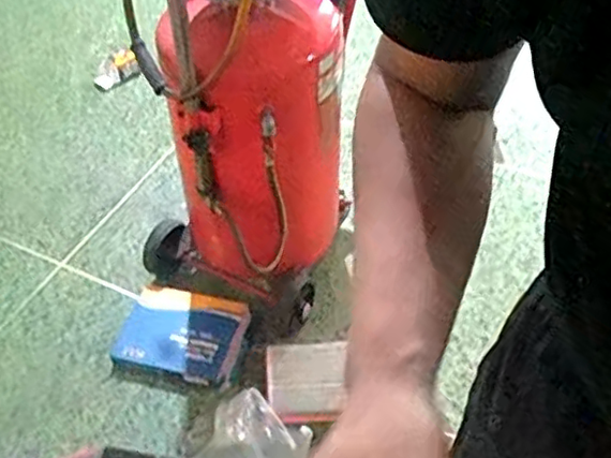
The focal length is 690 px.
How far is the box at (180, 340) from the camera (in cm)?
161.4
